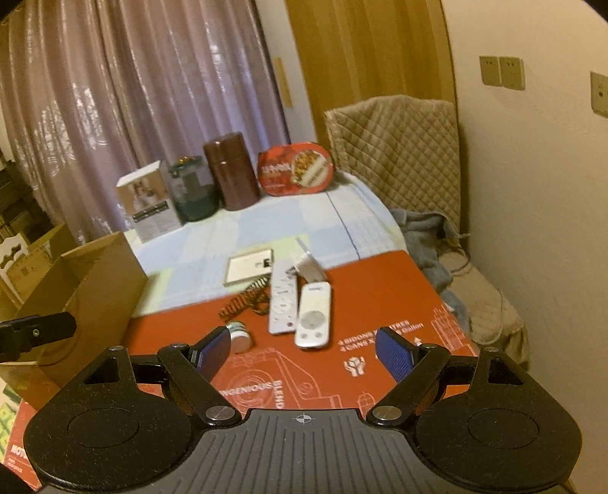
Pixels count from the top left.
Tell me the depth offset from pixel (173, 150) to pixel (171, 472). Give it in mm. -1372 mm
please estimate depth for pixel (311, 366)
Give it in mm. 318 mm
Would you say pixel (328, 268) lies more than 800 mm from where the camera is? no
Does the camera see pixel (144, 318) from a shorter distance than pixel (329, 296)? no
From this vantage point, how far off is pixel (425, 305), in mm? 349 mm
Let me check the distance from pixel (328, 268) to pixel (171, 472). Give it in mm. 426 mm
